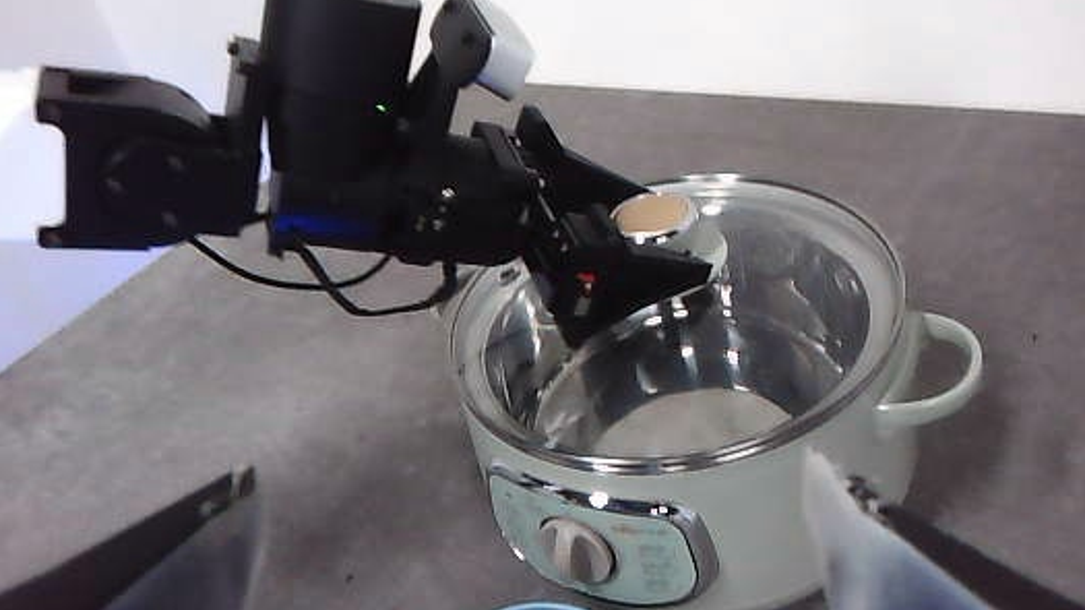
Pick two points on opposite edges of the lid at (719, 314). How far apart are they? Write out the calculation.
Real span ≈ 22.4 cm
Endpoints: (491, 427), (880, 235)
Apparent span = √((880 - 491)² + (427 - 235)²) = 434 px
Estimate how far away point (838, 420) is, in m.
0.412
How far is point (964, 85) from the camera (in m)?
0.812
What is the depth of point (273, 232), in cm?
39.6
